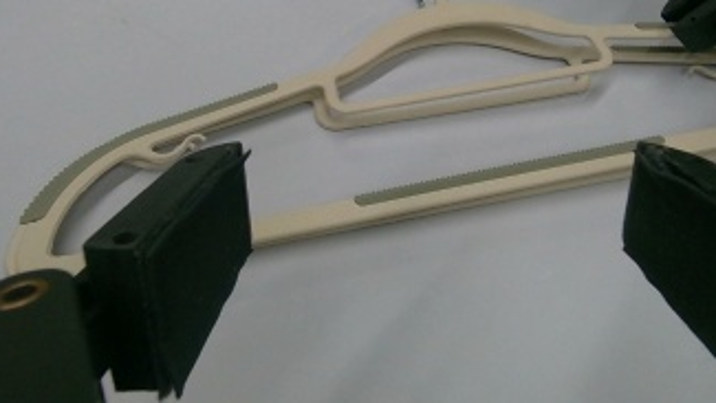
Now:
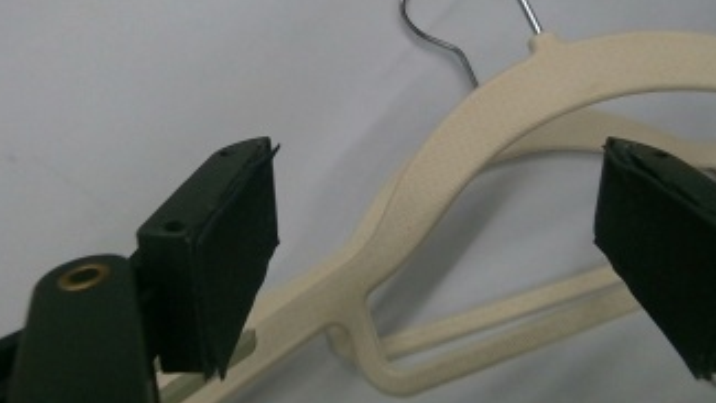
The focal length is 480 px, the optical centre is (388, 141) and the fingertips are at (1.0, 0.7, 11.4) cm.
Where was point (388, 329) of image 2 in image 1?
[345, 93]
